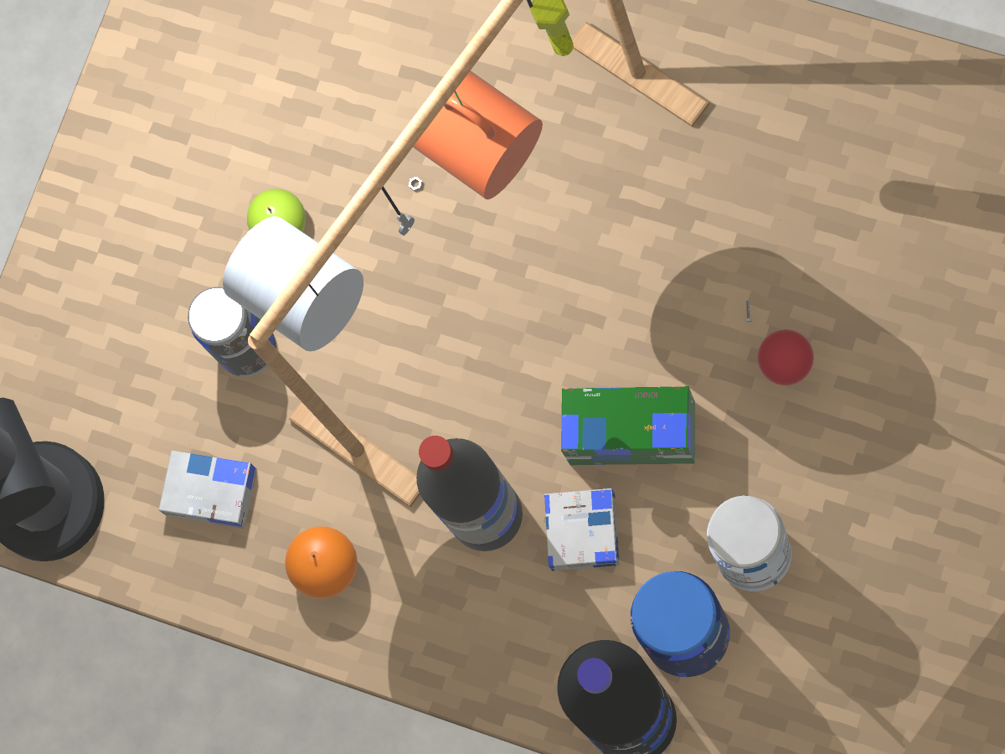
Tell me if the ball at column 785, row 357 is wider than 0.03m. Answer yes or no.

Yes.

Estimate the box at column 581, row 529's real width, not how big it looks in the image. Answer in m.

0.07m.

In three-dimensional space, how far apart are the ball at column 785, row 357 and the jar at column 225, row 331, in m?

0.56m.

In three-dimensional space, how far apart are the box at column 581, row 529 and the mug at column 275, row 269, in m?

0.47m.

